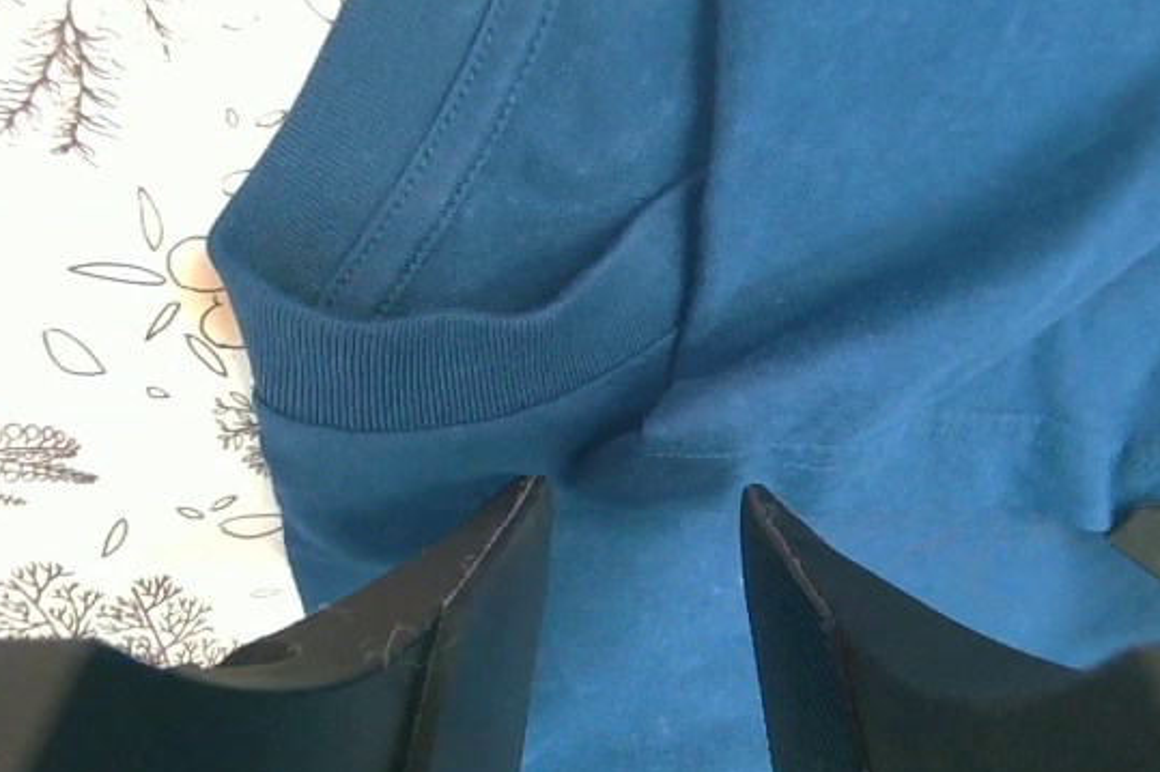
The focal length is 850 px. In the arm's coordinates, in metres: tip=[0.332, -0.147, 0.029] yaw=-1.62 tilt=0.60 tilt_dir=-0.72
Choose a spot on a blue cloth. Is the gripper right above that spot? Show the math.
Blue cloth: pixel (913, 216)
Going straight down, the gripper lands at: (629, 488)
Gap right in the picture ≈ 0.058 m
Gap up in the picture ≈ 0.045 m
Picture right, in the arm's axes = (cos(yaw), sin(yaw)) = (cos(-1.62), sin(-1.62)) = (-0.049, -0.999)
Picture up, in the arm's axes = (-sin(yaw), cos(yaw)) = (0.999, -0.049)
Move = gap right * picture right + gap up * picture up = 0.058 * (-0.049, -0.999) + 0.045 * (0.999, -0.049) = (0.042, -0.060) m
New position = tip + move = (0.332, -0.147) + (0.042, -0.060) = (0.374, -0.207) m
Length of the move = sqrt(0.042^2 + (-0.060)^2) = 0.073 m
Lined up (within 0.02 m)? 0.073 >= 0.02, so no
